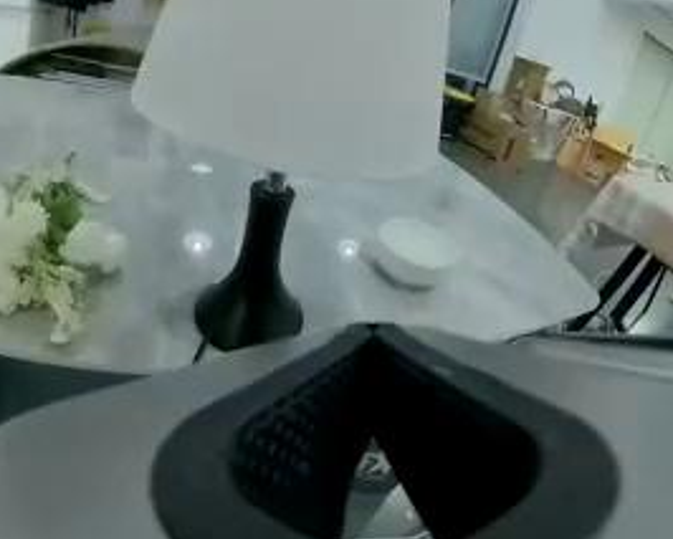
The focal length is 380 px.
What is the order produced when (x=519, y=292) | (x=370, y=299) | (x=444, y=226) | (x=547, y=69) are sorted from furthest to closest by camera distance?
1. (x=547, y=69)
2. (x=444, y=226)
3. (x=519, y=292)
4. (x=370, y=299)

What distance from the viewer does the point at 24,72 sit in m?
1.644

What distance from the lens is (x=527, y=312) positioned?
0.475m

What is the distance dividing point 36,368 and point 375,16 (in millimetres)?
347

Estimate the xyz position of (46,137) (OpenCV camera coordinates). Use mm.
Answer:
(-454, -171, 496)

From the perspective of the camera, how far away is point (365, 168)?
19.1cm

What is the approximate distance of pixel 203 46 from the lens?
158 millimetres

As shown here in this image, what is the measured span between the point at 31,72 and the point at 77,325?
2.330 meters

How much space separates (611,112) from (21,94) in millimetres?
6091

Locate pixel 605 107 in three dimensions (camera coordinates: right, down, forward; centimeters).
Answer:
(374.2, -198.7, 421.2)

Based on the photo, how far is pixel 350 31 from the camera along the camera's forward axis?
15.4 centimetres

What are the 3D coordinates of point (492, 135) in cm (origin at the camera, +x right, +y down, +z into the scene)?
(165.1, -134.0, 364.9)

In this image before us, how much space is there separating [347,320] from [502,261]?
0.294 metres

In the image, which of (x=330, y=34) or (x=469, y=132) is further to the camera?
(x=469, y=132)

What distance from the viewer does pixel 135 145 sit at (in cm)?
55.8

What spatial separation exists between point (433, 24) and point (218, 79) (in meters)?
0.124

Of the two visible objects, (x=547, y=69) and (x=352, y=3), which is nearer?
(x=352, y=3)

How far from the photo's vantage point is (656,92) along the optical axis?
4.274 meters

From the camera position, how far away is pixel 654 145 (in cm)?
486.6

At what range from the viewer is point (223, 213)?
1.585ft

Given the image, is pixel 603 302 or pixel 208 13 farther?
pixel 603 302

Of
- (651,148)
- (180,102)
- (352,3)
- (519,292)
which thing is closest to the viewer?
(352,3)

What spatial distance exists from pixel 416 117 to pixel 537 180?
3.962m
